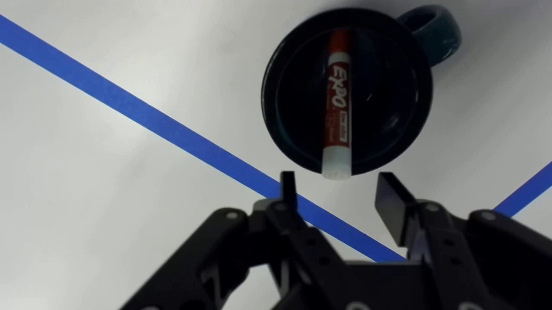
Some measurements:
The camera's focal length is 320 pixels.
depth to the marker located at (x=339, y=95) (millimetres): 201
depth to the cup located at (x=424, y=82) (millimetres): 183
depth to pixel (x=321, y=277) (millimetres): 80
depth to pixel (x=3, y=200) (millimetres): 346
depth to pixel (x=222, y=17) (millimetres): 252
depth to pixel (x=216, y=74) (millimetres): 274
